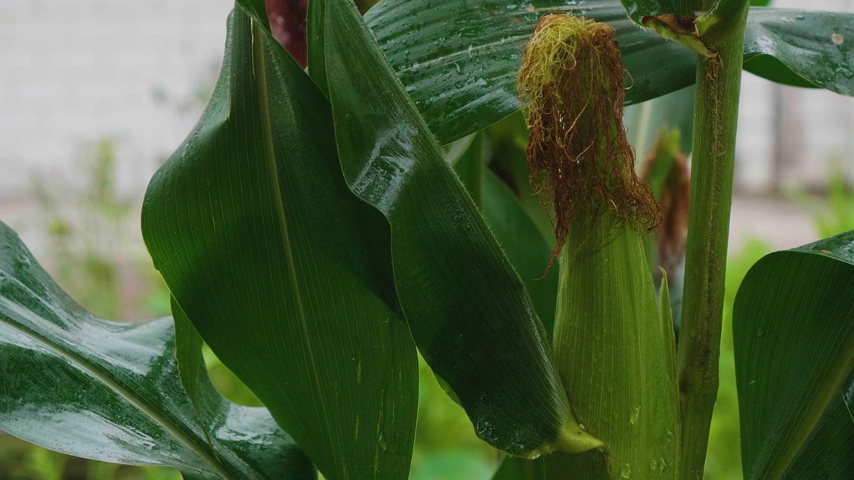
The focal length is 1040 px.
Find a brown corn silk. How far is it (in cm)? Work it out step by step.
Location: (580, 127)
Edges: (555, 14), (598, 215)
Apparent size = √((598 - 555)² + (215 - 14)²) = 206 px
Real size ≈ 9.6 cm
Depth = focal length × real size / apparent size = 1040 × 9.6 / 206 = 48.5 cm
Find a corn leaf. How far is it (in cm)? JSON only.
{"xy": [501, 15], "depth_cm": 53.2}
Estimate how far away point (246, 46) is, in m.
0.476
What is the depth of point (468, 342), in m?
0.464
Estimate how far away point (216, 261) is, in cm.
48.9
